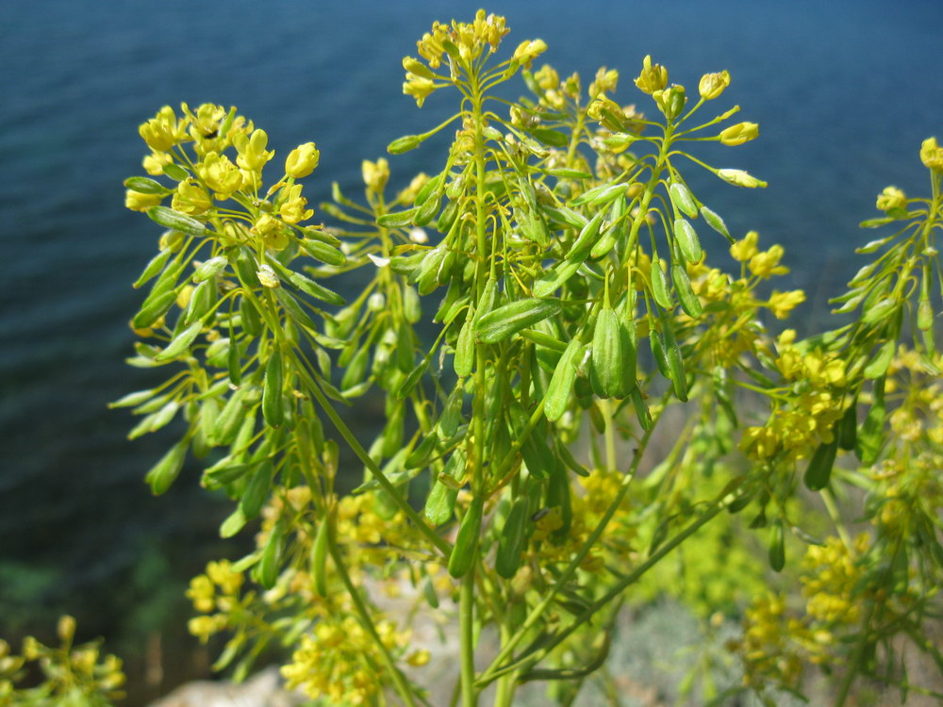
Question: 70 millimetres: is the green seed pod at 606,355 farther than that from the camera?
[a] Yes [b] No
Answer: a

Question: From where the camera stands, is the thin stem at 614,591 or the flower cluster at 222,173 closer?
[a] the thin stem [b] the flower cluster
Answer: b

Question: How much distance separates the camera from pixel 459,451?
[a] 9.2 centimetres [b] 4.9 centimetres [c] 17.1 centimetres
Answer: c

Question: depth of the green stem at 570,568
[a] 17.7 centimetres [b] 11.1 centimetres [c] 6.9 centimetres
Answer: a

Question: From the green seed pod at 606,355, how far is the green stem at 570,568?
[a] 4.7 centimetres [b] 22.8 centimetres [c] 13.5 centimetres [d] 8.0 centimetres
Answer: a

